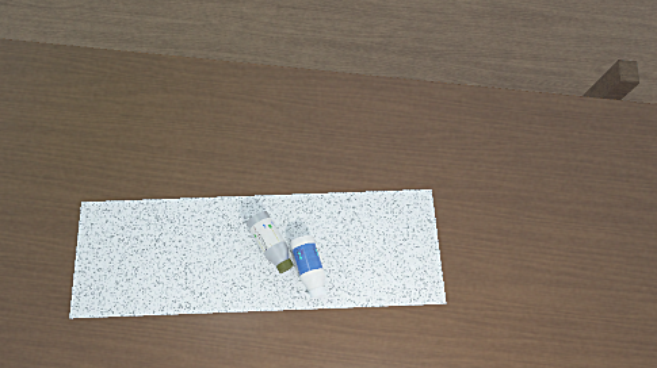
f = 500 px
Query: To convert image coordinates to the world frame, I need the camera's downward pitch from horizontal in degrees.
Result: 68 deg
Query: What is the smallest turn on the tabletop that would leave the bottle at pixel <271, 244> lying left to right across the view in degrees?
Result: 59 deg
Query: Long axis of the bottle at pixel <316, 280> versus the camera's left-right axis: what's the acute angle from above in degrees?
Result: 73 deg
